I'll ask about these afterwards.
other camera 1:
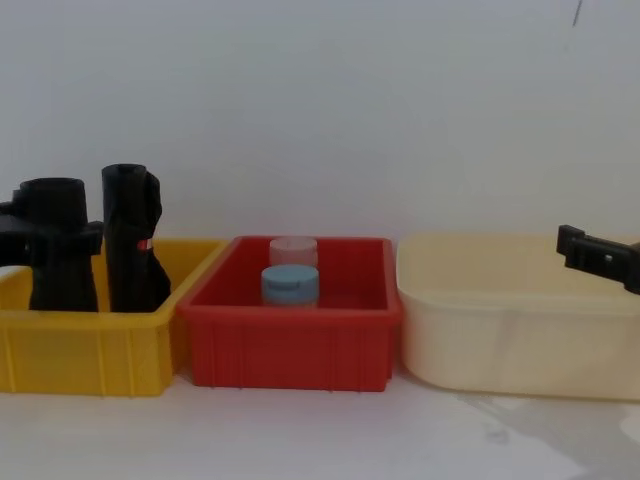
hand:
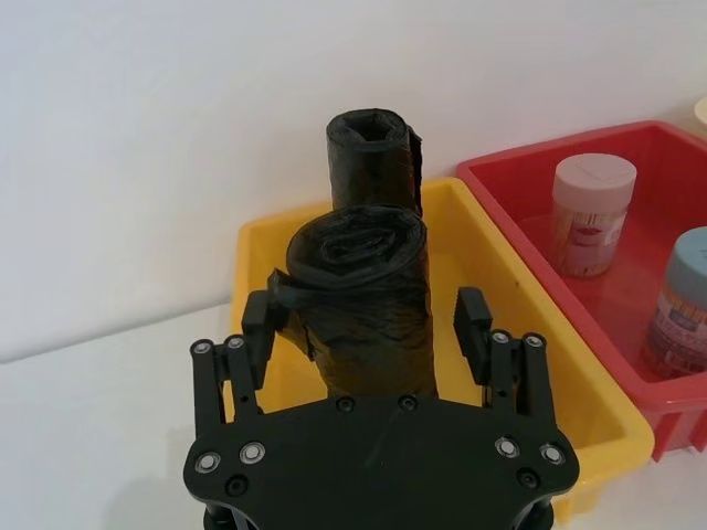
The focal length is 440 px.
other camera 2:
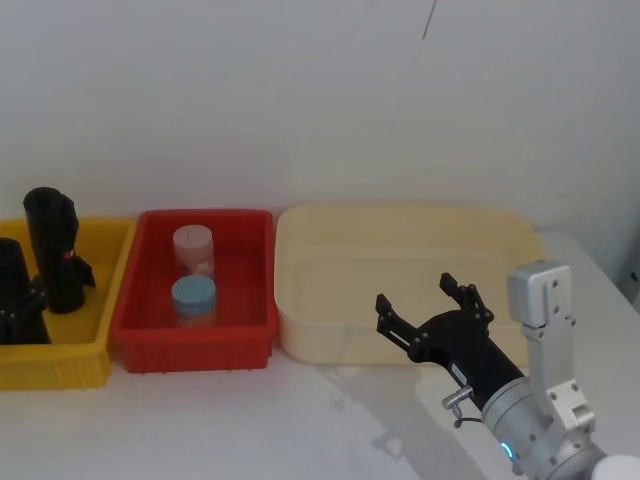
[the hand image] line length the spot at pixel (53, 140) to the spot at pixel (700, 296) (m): 0.376
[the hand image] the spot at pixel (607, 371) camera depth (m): 0.195
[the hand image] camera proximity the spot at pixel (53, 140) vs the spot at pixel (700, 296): spot at pixel (700, 296)
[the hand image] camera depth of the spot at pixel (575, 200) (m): 0.296
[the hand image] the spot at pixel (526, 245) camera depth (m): 0.272
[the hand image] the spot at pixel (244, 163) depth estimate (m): 0.317
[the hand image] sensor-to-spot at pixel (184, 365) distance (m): 0.334
